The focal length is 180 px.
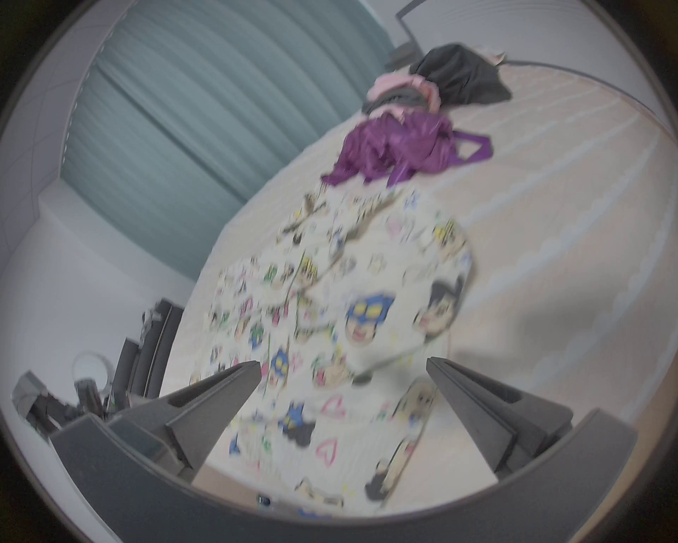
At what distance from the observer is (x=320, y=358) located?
182 mm

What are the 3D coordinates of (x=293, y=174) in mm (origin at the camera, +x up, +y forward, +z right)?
(449, 769, -206)

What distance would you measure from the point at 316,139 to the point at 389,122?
49.63 inches

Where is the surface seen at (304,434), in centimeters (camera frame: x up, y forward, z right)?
(-15.8, 14.0, -3.2)

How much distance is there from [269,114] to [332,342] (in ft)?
5.093

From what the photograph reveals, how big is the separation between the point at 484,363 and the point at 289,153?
159.8 cm

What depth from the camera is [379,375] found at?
5.49 inches

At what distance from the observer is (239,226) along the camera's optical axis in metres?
0.886

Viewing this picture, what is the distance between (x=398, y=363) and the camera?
0.136m

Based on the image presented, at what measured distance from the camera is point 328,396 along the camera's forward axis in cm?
15.1

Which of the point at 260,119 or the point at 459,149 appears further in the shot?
the point at 260,119

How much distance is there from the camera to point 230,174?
4.229 feet

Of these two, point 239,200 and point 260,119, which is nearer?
point 260,119

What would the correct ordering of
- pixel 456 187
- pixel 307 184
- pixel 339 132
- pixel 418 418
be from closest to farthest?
pixel 418 418 < pixel 456 187 < pixel 307 184 < pixel 339 132

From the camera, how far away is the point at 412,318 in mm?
137

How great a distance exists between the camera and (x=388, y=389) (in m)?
0.128

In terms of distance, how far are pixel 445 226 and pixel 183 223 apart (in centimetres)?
221.6

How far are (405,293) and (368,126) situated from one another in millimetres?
310

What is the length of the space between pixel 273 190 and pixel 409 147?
0.795 metres

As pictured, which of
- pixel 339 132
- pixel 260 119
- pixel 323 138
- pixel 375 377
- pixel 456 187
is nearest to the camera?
pixel 375 377

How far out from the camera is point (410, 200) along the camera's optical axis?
196mm

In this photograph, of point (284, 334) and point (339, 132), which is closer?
point (284, 334)

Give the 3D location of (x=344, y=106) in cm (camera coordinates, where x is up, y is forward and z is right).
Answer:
(120.1, 104.6, 4.5)
